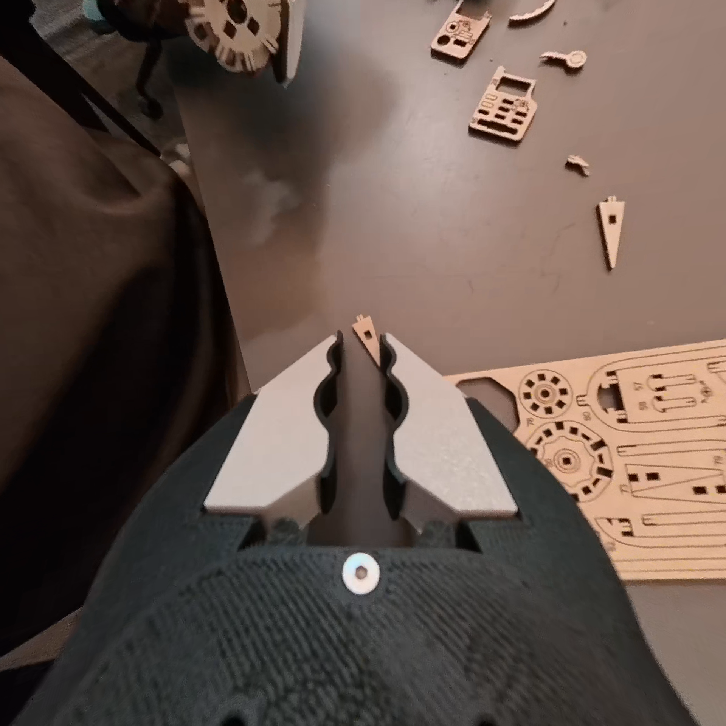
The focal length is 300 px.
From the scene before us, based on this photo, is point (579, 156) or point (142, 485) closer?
point (579, 156)

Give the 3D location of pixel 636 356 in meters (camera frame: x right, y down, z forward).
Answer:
(0.119, -0.003, 0.133)

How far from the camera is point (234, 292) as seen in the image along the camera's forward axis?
175mm

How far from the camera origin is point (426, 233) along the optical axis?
161mm

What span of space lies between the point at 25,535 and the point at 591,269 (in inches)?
12.29

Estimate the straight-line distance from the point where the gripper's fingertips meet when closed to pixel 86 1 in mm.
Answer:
2259

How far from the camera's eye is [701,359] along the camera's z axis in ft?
0.419

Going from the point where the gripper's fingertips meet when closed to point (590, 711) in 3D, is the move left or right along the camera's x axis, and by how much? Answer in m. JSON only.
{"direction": "right", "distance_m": 0.028}

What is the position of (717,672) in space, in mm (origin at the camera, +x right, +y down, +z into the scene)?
(136, 119, 117)

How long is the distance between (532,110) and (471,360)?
0.435 ft

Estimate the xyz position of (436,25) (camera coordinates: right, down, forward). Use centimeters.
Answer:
(4.2, -19.5, 17.6)

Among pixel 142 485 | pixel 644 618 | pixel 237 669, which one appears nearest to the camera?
pixel 237 669

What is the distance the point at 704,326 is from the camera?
133mm

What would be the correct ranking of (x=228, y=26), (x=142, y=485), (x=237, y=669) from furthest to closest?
1. (x=142, y=485)
2. (x=228, y=26)
3. (x=237, y=669)

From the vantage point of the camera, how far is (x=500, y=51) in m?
0.167

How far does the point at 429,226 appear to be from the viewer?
0.161 meters

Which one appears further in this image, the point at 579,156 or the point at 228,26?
the point at 579,156

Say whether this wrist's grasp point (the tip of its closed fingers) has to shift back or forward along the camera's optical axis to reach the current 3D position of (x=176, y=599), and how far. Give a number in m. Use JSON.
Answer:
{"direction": "back", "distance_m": 0.106}

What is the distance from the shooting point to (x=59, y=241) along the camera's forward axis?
0.154 m

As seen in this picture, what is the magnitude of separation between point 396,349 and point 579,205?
0.122 metres

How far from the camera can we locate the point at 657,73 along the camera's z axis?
15.1 centimetres

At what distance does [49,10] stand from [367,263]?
2.387 m

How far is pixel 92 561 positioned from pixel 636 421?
313 mm

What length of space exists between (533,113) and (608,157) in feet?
0.141

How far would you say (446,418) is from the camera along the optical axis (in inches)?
3.37

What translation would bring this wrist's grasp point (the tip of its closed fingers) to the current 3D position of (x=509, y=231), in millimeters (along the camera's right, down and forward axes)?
(74, -52, 1)

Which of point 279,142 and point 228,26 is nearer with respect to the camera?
point 228,26
